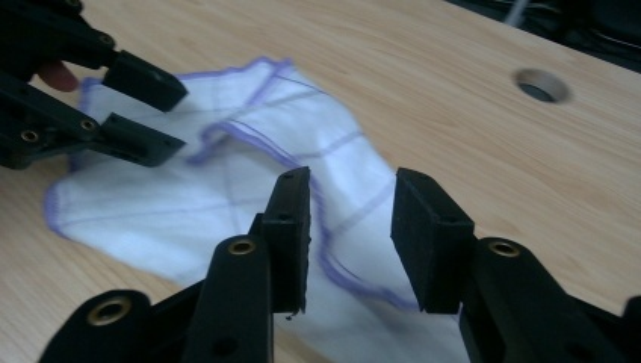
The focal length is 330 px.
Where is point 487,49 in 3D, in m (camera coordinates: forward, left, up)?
(0.319, -0.164, 0.129)

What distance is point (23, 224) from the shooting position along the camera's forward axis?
18.0 centimetres

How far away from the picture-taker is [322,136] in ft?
0.743

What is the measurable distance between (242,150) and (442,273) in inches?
6.77

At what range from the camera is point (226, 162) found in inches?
8.47

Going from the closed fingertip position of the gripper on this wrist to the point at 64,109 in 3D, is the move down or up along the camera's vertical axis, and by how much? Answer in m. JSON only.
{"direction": "up", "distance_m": 0.038}

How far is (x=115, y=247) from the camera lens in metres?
0.176

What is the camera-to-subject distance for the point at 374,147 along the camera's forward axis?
9.14 inches

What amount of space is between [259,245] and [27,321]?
0.157 metres

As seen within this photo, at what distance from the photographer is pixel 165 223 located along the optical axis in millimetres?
186

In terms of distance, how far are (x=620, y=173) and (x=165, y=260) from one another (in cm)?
30.6

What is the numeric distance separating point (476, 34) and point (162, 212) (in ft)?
1.104

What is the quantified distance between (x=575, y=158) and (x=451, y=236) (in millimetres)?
232

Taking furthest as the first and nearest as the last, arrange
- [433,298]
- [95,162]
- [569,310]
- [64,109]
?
[95,162] → [64,109] → [433,298] → [569,310]

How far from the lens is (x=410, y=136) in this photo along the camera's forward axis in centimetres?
24.1

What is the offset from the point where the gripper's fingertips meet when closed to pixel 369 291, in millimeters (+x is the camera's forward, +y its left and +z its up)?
(58, -17, -51)

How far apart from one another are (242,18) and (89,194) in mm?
219

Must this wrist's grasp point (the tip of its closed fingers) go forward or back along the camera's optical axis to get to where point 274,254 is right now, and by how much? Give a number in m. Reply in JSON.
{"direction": "back", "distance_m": 0.037}

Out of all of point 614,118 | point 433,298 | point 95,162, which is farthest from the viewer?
point 614,118

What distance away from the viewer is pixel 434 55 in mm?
306

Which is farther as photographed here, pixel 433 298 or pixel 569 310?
pixel 433 298

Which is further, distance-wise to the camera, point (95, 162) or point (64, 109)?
point (95, 162)

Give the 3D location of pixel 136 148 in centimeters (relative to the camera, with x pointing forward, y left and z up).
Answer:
(17.1, 9.6, 1.7)

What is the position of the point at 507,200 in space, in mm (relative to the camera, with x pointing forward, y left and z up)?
(213, -122, -13)

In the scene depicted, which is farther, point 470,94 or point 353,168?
point 470,94

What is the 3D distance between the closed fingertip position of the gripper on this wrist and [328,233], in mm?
79

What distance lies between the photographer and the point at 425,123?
0.250 meters
